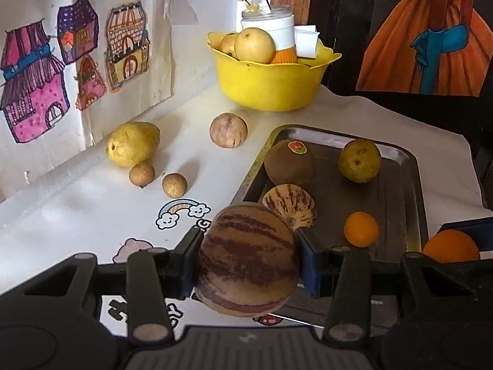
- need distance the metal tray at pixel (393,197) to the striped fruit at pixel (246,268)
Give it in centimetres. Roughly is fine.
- Just about 31 cm.
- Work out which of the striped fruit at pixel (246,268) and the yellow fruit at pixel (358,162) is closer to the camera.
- The striped fruit is closer.
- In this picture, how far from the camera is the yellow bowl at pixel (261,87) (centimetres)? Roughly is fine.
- Around 48 cm.
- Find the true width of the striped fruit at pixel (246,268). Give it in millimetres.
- It measures about 39 mm.
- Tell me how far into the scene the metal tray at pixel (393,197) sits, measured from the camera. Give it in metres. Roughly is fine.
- 0.37 m, roughly.
